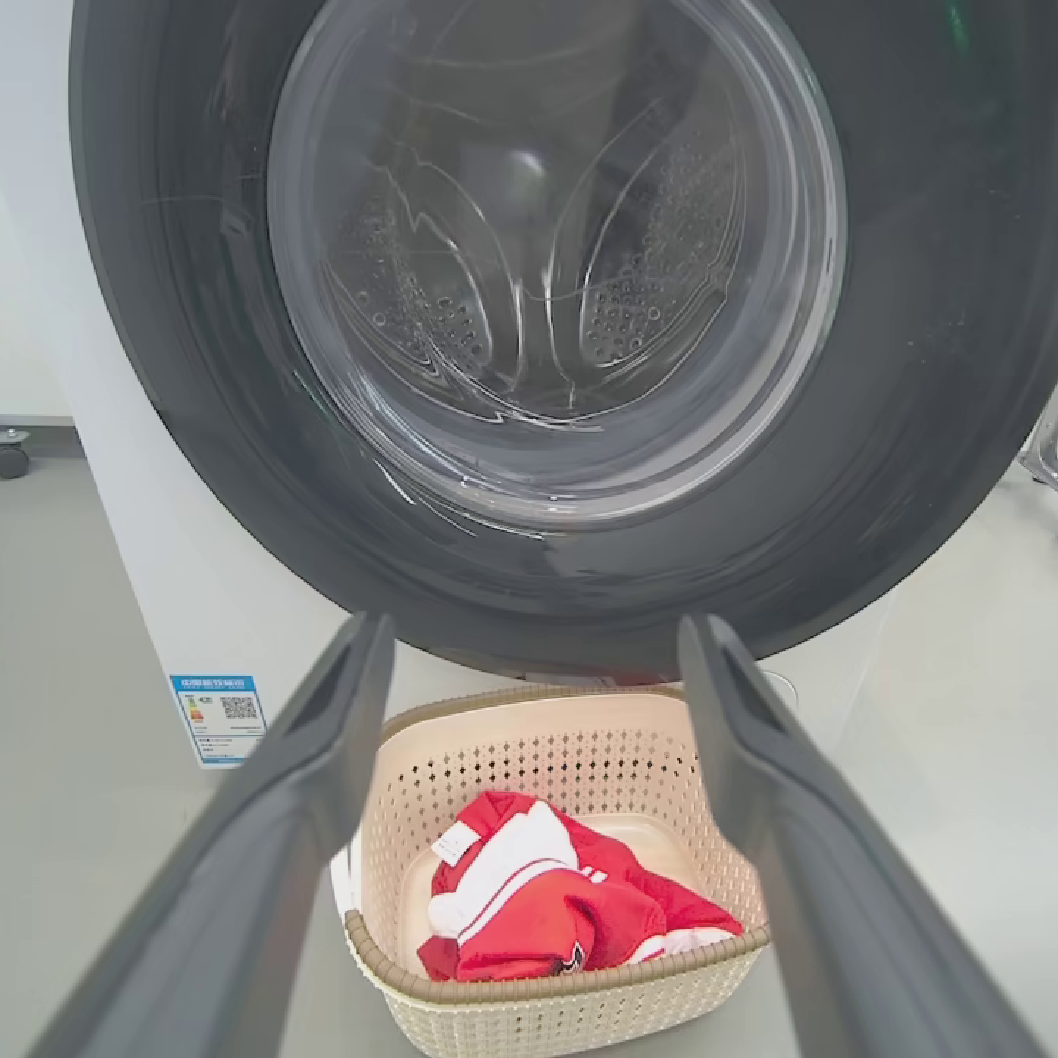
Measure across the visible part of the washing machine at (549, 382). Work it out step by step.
Physical span ≈ 53.3 cm
Endpoints: (65, 382), (1052, 382)
Span in pixels = 1052 − 65 = 987 px
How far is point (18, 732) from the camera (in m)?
0.679
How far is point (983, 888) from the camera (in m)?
0.582
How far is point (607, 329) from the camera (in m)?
0.485
